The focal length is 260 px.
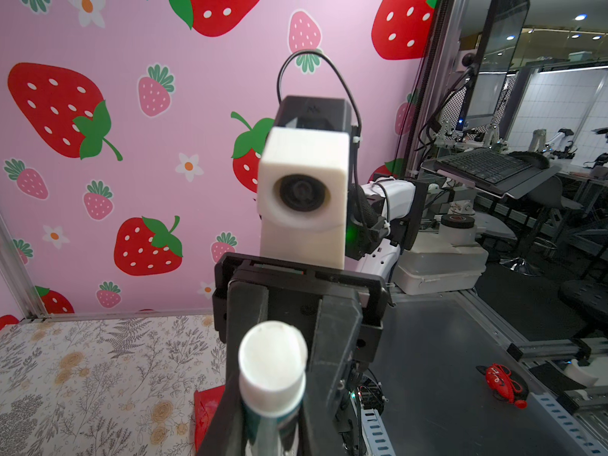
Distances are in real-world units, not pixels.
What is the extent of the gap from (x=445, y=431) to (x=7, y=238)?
1.03 m

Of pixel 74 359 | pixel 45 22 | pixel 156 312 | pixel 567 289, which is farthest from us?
pixel 567 289

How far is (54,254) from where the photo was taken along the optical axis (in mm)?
590

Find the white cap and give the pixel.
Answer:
[272, 365]

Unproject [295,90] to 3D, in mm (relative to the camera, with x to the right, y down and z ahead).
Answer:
(-21, -273, 551)

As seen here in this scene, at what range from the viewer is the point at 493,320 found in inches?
28.97

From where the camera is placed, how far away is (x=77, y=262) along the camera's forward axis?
60.8 cm

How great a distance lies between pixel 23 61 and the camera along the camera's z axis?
441 mm

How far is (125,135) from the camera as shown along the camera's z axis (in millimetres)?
521

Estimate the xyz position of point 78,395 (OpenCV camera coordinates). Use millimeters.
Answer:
(-448, 310, 452)

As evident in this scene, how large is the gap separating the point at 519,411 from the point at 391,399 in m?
0.24

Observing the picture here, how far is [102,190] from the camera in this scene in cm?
55.5

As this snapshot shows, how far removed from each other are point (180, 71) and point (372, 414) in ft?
2.39

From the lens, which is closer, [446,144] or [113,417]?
[113,417]

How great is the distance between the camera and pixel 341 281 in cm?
14.8

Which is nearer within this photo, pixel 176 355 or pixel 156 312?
pixel 176 355

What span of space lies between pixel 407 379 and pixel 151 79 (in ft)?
2.58

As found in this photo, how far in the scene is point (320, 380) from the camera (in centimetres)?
10.5
